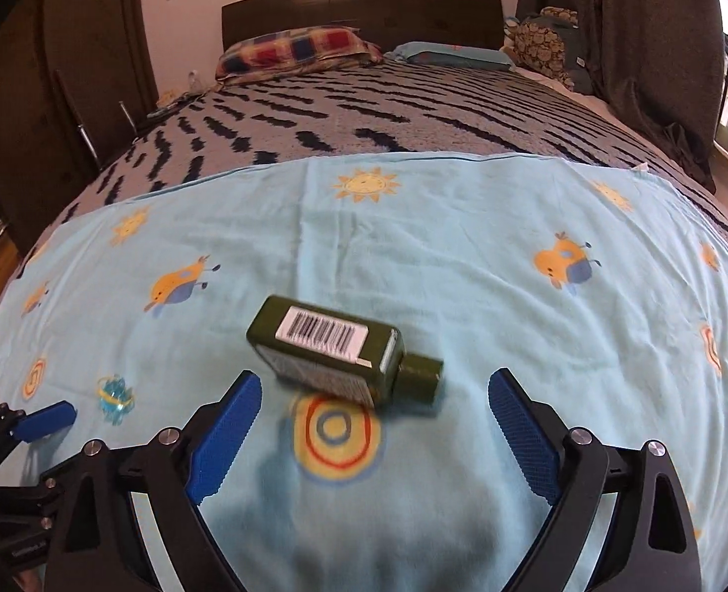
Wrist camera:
What's the depth to the bottle?
Answer:
11.0 centimetres
Guess how far pixel (220,378) is from the lens.
Answer:
14.8 centimetres
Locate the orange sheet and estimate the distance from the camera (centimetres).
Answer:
Not in the image
does pixel (432,198) sit closer to the lens than pixel (157,426) does
Answer:
Nope
Find a bed. Give the pixel, then the depth in centimetres.
Answer:
(373,114), 43.8 centimetres
In this image, which is closer: pixel (389,493) or the blue sheet at (422,243)?
Answer:
Pixel (389,493)
